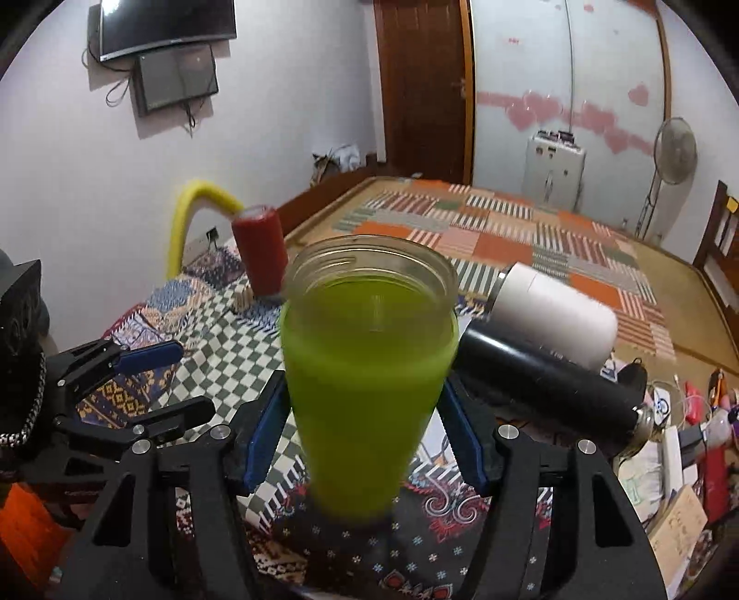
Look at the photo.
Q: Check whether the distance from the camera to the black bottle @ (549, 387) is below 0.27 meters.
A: yes
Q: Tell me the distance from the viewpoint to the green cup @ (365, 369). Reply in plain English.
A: From the lens, the green cup @ (365, 369) is about 0.073 meters away.
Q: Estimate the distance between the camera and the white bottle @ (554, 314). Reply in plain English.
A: The depth of the white bottle @ (554, 314) is 0.213 meters.
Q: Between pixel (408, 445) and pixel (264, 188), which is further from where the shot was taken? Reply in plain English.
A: Of pixel (264, 188) and pixel (408, 445), the camera is farther from pixel (264, 188).
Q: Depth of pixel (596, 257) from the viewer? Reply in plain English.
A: Pixel (596, 257) appears at a camera distance of 0.711 meters.
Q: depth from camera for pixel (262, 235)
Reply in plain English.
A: The camera sees pixel (262, 235) at a depth of 0.306 meters.
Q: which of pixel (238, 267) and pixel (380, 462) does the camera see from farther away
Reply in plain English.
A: Between pixel (238, 267) and pixel (380, 462), the more distant from the lens is pixel (238, 267).
